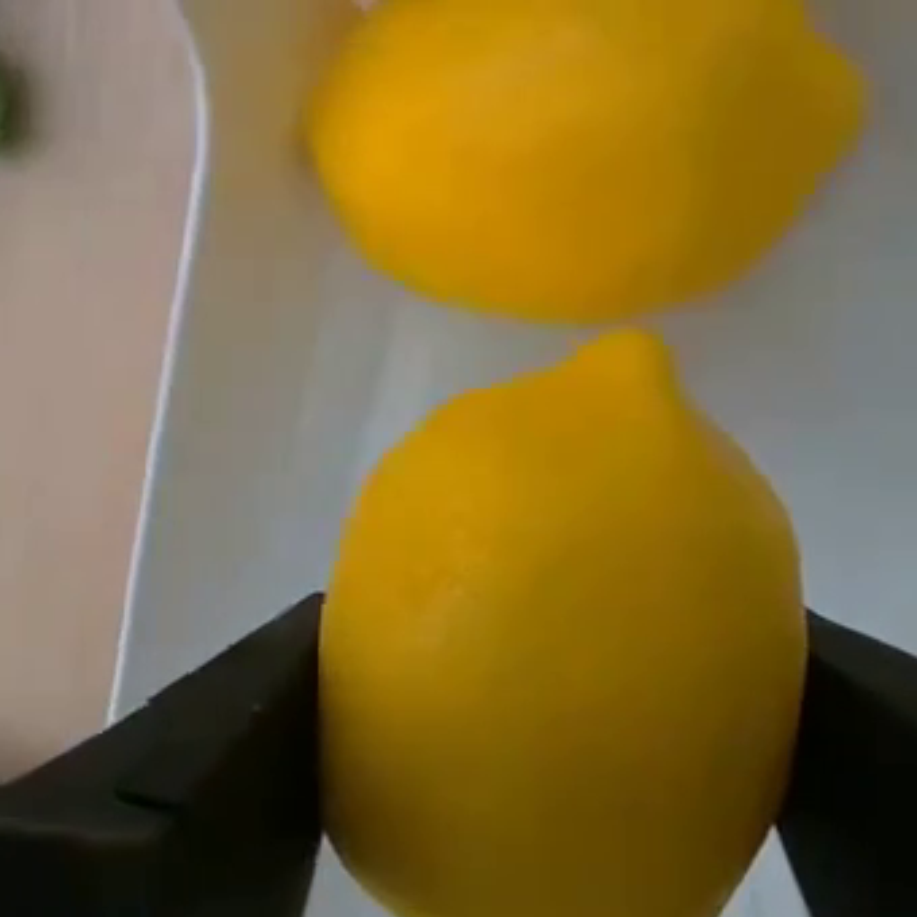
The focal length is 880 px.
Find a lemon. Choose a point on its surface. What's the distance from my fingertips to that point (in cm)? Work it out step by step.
Where the fingertips would meet: at (536, 647), depth: about 11.0 cm
Lemon: at (575, 149), depth: about 10.5 cm
Forward = object depth - fingertip depth = 10.5 - 11.0 = -0.5 cm
Right of the fingertips: about 0.4 cm
Down from the fingertips: about -6.0 cm
Distance = sqrt(forward^2 + right^2 + down^2) = sqrt((-0.5)^2 + 0.4^2 + (-6.0)^2) = 6.0 cm
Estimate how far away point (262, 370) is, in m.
0.172
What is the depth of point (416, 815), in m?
0.075
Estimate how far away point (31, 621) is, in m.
0.205
